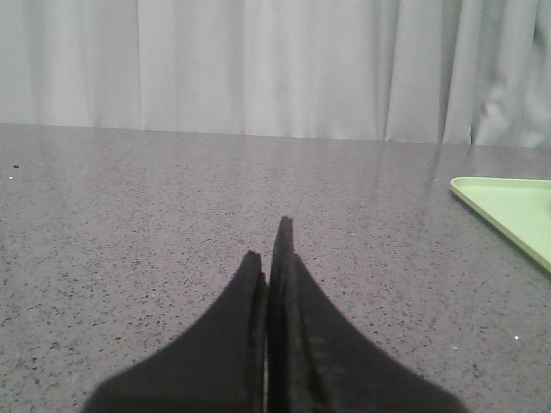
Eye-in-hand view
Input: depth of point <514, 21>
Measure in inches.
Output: Estimated at 28in.
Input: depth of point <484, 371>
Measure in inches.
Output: Estimated at 9in.
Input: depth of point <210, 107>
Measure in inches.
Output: Estimated at 30in.
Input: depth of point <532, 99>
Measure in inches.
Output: Estimated at 30in.
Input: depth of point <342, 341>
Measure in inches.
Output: Estimated at 3in.
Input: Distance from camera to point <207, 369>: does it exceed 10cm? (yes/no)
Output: No
